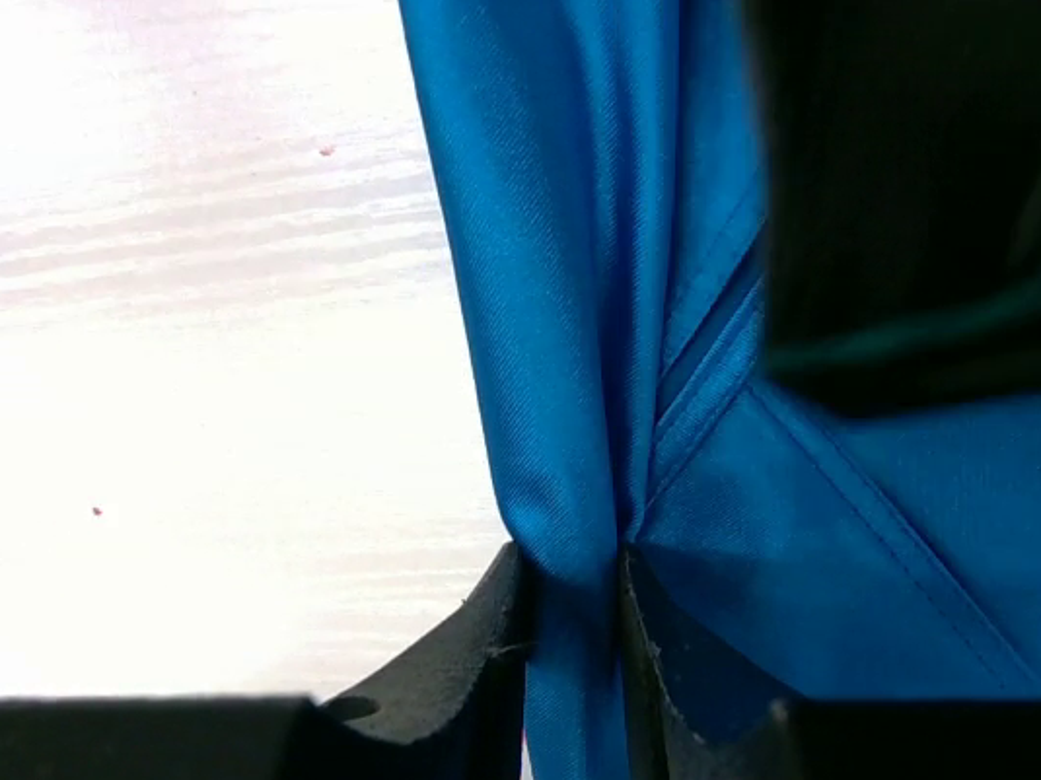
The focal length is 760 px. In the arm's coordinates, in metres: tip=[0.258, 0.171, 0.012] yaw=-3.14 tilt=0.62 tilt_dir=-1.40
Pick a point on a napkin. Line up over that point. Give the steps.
Napkin: pixel (549, 290)
Going straight down, the gripper lands at: (572, 572)
Error right in the image ≈ -0.003 m
Error up in the image ≈ 0.054 m
Image right, in the arm's axes = (cos(yaw), sin(yaw)) = (cos(-3.14), sin(-3.14)) = (-1.000, -0.002)
Image up, in the arm's axes = (-sin(yaw), cos(yaw)) = (0.002, -1.000)
Move = error right * image right + error up * image up = -0.003 * (-1.000, -0.002) + 0.054 * (0.002, -1.000) = (0.003, -0.054) m
Goal = tip + move = (0.258, 0.171) + (0.003, -0.054) = (0.261, 0.117) m
Length of the move = sqrt(0.003^2 + (-0.054)^2) = 0.054 m
Lined up already (within 0.02 m)? 0.054 >= 0.02, so no
